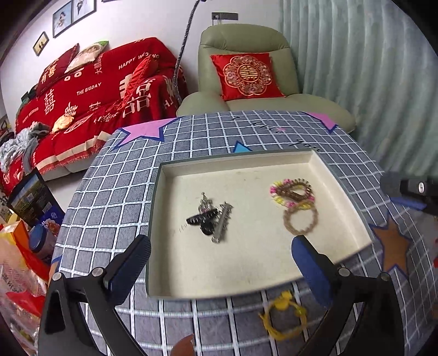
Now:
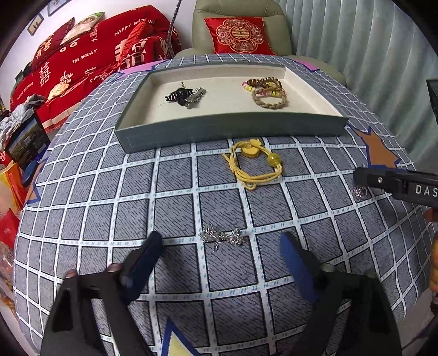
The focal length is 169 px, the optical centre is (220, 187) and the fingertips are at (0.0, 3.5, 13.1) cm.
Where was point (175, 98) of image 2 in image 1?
[198, 221]
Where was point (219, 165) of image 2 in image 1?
[254, 321]
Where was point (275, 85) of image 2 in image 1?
[305, 190]
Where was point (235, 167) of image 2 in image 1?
[269, 327]
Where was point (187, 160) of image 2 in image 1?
[224, 317]
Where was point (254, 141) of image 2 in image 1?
[285, 295]
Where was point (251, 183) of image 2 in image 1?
[282, 339]
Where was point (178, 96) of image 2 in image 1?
[202, 221]
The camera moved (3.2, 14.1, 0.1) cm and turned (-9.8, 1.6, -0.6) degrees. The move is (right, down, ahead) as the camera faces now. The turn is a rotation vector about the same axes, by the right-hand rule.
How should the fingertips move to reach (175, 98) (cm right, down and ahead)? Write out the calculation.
In image 1: (198, 221)
Lens distortion: too large to triangulate
Estimated depth ~ 21.9 cm
Right of the camera ~ -6.7 cm
Down from the camera ~ -13.2 cm
Offset = (right, down, depth) - fingertips = (-6.7, -13.2, 21.9) - (0.0, 3.5, 13.1) = (-6.7, -16.7, 8.8) cm
Between the fingers? no
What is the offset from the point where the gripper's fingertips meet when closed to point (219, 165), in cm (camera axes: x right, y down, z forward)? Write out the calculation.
In image 1: (254, 321)
Lens distortion: too large to triangulate
Estimated depth ~ 16.1 cm
Right of the camera = (x - centre x) * depth / focal length = (219 - 220) * 16.1 / 169 = -0.1 cm
Down from the camera = (y - centre y) * depth / focal length = (165 - 187) * 16.1 / 169 = -2.1 cm
Offset = (right, down, depth) - fingertips = (-0.1, -2.1, 16.1) - (0.0, 3.5, 13.1) = (-0.1, -5.6, 3.0) cm
Between the fingers? no
